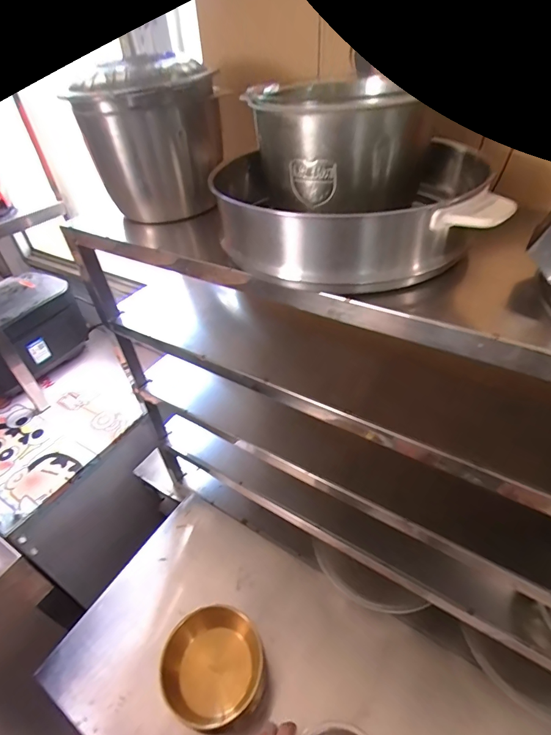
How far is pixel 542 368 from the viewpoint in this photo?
358 mm

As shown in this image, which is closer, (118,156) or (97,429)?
(118,156)

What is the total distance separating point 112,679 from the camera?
661mm

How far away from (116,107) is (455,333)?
44.2cm

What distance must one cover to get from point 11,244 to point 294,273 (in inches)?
45.57

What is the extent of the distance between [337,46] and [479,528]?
2.192 feet

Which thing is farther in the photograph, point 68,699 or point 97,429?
point 97,429

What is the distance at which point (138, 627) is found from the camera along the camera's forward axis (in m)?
0.716

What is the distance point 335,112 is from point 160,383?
1.912 ft

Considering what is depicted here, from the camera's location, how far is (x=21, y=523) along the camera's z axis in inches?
33.06

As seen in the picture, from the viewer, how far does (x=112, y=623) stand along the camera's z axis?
729 millimetres

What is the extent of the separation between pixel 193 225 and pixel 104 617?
28.26 inches

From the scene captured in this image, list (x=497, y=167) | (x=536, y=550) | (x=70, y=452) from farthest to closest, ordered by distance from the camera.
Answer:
(x=70, y=452)
(x=536, y=550)
(x=497, y=167)

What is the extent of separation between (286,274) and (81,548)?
0.913 m

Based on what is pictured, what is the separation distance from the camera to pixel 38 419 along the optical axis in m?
1.050

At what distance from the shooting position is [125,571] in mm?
787

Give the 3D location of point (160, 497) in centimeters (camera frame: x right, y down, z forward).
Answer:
(-32.5, 36.6, 111.4)

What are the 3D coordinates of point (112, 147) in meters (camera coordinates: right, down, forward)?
(-0.194, -0.263, 0.472)

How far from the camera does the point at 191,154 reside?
487mm

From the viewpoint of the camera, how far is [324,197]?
369 mm

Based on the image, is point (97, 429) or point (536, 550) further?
point (97, 429)

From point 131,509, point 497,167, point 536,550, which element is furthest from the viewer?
point 131,509

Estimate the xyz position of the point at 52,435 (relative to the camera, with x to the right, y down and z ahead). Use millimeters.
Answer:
(-570, 174, 1008)
